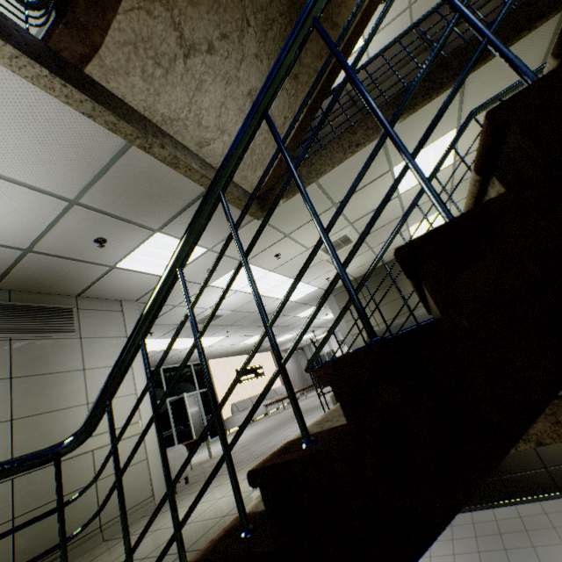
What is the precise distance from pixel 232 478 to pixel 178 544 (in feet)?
1.06

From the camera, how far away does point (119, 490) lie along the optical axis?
3.59ft

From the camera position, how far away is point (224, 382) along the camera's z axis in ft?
44.4

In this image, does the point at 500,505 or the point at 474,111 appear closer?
the point at 474,111

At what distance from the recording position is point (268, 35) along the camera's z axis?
2.91 meters

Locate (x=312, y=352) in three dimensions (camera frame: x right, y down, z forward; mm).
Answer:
(2479, 5691, 22344)

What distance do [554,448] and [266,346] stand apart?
11738 mm

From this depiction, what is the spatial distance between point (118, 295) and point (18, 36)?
3.83 meters

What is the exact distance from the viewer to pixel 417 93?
3275mm

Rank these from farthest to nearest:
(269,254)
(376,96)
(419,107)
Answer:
1. (269,254)
2. (376,96)
3. (419,107)

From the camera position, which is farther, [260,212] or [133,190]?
[260,212]

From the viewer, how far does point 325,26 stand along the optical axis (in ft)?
11.0

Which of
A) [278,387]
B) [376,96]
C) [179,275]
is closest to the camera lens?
[179,275]

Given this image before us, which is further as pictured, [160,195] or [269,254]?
[269,254]

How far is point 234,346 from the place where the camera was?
12656mm

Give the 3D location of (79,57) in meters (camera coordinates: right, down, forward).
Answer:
(-1.48, -1.64, 2.06)

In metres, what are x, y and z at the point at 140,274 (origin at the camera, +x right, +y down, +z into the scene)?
(-2.29, -0.11, 4.57)

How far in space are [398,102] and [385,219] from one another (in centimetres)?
294

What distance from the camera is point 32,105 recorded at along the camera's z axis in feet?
6.71

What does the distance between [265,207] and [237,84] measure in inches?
60.2

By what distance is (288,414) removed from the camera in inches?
403

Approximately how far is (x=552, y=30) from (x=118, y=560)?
6954mm

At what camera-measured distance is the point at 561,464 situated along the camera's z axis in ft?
21.4
